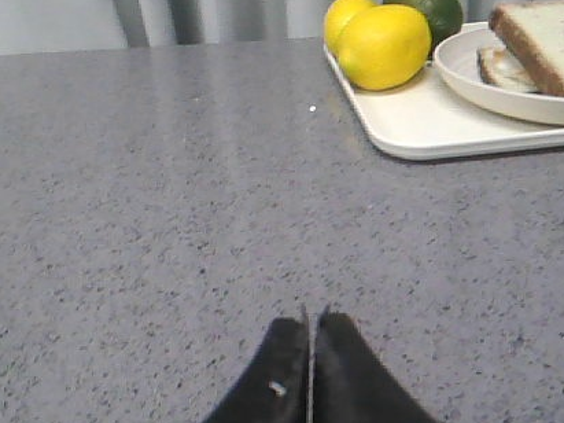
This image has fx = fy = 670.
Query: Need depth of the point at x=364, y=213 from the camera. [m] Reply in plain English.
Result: From the viewpoint of this photo, the point at x=364, y=213 is 0.363 m away.
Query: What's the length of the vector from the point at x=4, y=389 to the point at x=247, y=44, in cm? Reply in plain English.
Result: The vector from the point at x=4, y=389 to the point at x=247, y=44 has a length of 47.0 cm.
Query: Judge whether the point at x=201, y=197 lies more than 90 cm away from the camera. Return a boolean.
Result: false
